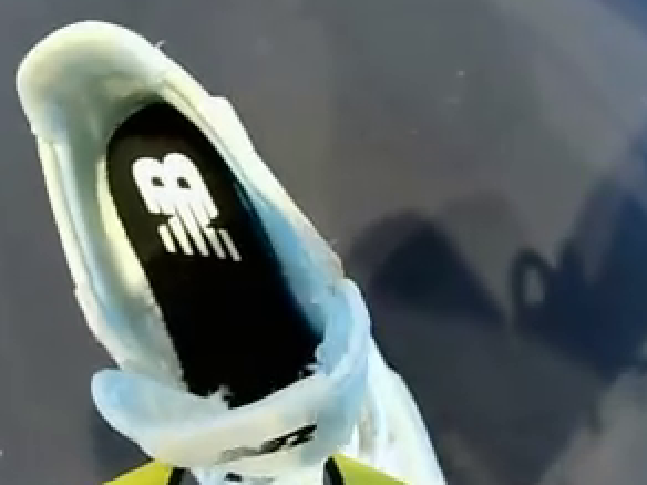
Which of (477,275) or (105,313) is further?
(477,275)

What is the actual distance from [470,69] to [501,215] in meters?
0.09

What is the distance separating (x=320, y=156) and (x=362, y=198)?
1.23 inches

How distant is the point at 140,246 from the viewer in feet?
0.64

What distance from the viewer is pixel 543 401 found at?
245 mm

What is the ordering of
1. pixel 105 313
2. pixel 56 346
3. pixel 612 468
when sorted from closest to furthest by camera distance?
pixel 105 313, pixel 56 346, pixel 612 468

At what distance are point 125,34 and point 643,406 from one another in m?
0.36

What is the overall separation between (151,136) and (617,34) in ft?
1.12

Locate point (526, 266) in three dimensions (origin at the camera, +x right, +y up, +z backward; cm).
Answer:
(11.7, -1.2, -25.3)

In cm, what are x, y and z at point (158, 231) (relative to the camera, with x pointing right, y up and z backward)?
(-7.1, 0.5, -19.4)

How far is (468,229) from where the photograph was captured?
0.25 meters

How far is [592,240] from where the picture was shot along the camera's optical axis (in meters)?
0.26

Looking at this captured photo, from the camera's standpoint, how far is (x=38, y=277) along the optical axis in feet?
0.73

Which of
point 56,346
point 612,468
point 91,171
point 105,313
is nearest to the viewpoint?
point 105,313

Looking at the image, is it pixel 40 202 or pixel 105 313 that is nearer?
pixel 105 313

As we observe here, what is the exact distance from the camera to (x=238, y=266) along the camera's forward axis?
7.74 inches

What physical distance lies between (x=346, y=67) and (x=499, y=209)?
0.12 metres

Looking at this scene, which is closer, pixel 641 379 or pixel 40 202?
pixel 40 202

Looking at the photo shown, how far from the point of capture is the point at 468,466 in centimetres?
23.6

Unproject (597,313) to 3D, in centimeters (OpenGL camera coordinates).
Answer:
(17.3, -4.0, -25.6)

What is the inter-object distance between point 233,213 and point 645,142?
0.29 metres

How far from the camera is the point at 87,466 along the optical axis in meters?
0.21

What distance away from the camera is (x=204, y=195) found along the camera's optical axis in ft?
0.64
